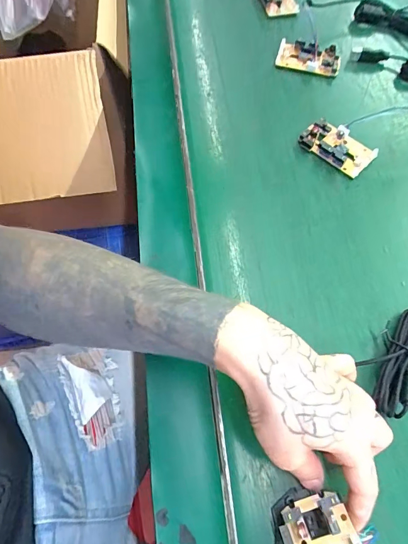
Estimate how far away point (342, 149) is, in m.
0.392
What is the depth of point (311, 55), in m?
0.459
